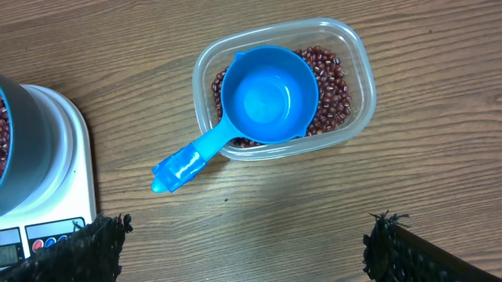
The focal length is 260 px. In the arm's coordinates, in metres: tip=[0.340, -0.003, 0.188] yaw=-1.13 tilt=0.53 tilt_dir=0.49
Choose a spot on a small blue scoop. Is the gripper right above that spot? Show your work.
Small blue scoop: at (269, 84)
Spot straight below the gripper: (254, 188)
Error right in the picture ~ 0.016 m
Error up in the picture ~ 0.109 m
Picture right, in the arm's axes = (cos(yaw), sin(yaw)) = (cos(-1.13), sin(-1.13)) = (0.427, -0.904)
Picture up, in the arm's axes = (-sin(yaw), cos(yaw)) = (0.904, 0.427)
Move = error right * picture right + error up * picture up = 0.016 * (0.427, -0.904) + 0.109 * (0.904, 0.427) = (0.105, 0.032) m
Goal = tip + move = (0.340, -0.003) + (0.105, 0.032) = (0.445, 0.029) m
Length of the move = sqrt(0.105**2 + 0.032**2) = 0.110 m
Lined up (within 0.02 m)? 0.110 >= 0.02, so no
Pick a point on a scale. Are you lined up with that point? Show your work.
Scale: at (58, 207)
Spot straight below the gripper: (254, 188)
Error right in the picture ~ -0.216 m
Error up in the picture ~ -0.021 m
Picture right, in the arm's axes = (cos(yaw), sin(yaw)) = (cos(-1.13), sin(-1.13)) = (0.427, -0.904)
Picture up, in the arm's axes = (-sin(yaw), cos(yaw)) = (0.904, 0.427)
Move = error right * picture right + error up * picture up = -0.216 * (0.427, -0.904) + (-0.021) * (0.904, 0.427) = (-0.111, 0.186) m
Goal = tip + move = (0.340, -0.003) + (-0.111, 0.186) = (0.229, 0.183) m
Length of the move = sqrt((-0.111)**2 + 0.186**2) = 0.217 m
Lined up (within 0.02 m)? 0.217 >= 0.02, so no
